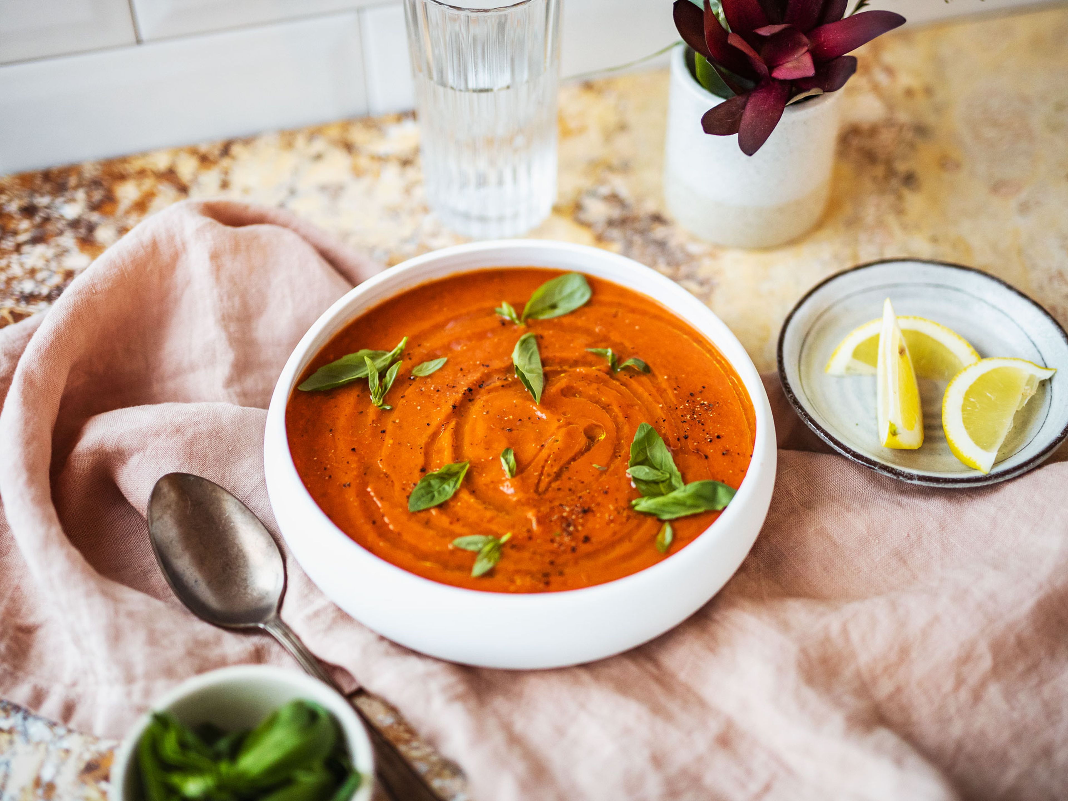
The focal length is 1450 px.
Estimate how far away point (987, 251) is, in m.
0.706
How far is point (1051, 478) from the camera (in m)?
0.575
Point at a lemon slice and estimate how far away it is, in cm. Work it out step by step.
Position in the image: (897, 388)
Edges: (887, 298), (905, 449)
Apparent size = sqrt((905 - 887)^2 + (449 - 298)^2) = 152 px
True size: about 6.2 cm
Distance = focal length * true size / apparent size = 1450 * 6.2 / 152 = 59.1 cm
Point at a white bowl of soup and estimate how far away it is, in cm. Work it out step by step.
Position in the image: (520, 454)
Edges: (264, 450), (772, 454)
Apparent size = sqrt((772 - 264)^2 + (454 - 450)^2) = 508 px
True size: about 19.7 cm
Distance = focal length * true size / apparent size = 1450 * 19.7 / 508 = 56.2 cm
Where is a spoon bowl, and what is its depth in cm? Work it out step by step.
Position in the image: (215, 552)
Edges: (160, 479), (266, 622)
Apparent size = sqrt((266 - 160)^2 + (622 - 479)^2) = 178 px
True size: about 6.9 cm
Distance = focal length * true size / apparent size = 1450 * 6.9 / 178 = 56.2 cm
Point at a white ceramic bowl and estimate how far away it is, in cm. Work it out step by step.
Position in the image: (516, 612)
Edges: (272, 497), (764, 509)
Apparent size = sqrt((764 - 272)^2 + (509 - 497)^2) = 492 px
True size: about 17.9 cm
Distance = focal length * true size / apparent size = 1450 * 17.9 / 492 = 52.8 cm
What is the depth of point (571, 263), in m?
0.621
